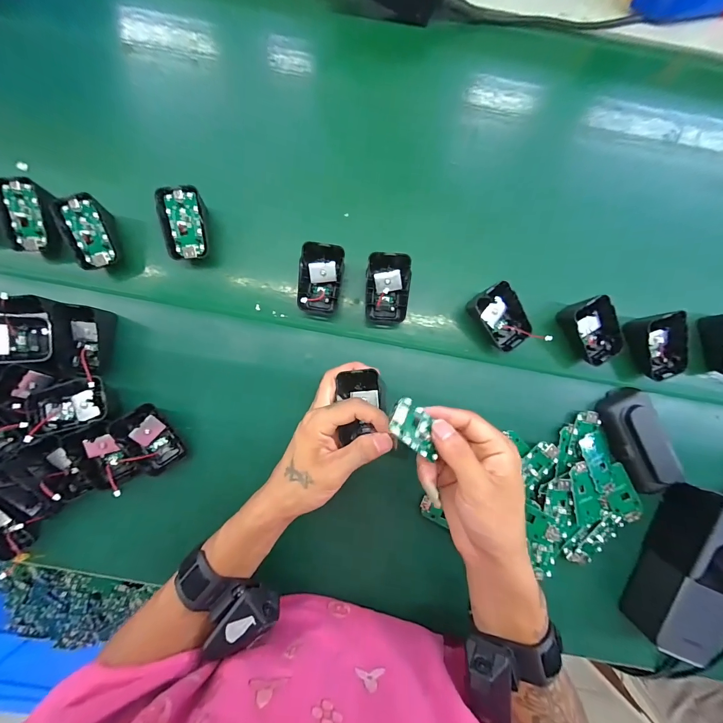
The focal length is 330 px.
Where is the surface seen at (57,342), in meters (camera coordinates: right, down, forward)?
(-0.298, -0.019, 0.327)

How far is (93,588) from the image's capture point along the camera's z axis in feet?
2.263

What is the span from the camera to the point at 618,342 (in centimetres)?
34.9

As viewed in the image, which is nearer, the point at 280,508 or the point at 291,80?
the point at 280,508

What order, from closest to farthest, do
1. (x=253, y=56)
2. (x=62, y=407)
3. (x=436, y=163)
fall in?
(x=62, y=407) → (x=253, y=56) → (x=436, y=163)

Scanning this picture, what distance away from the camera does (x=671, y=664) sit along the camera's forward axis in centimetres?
35.4

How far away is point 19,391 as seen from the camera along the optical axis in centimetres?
31.6

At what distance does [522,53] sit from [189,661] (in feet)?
2.950

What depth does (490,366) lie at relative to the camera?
0.378 metres

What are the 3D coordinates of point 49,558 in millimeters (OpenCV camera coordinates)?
(-326, 205, 347)

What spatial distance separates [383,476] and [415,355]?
0.442 ft

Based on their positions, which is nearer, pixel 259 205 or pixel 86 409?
pixel 86 409

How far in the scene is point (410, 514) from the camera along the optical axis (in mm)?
353

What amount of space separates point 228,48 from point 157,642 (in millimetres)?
617

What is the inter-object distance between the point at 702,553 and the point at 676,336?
209mm

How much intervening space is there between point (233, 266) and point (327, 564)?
0.402 m

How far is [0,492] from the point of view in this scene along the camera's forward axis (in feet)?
1.069

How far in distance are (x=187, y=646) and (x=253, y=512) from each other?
4.97 inches

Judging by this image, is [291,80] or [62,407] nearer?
[62,407]

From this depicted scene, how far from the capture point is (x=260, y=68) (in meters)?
0.415

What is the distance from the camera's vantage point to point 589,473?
347 mm

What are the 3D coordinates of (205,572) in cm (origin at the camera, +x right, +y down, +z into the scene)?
(-12.9, 17.4, 27.5)

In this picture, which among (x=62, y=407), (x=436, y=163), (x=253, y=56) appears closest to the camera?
(x=62, y=407)
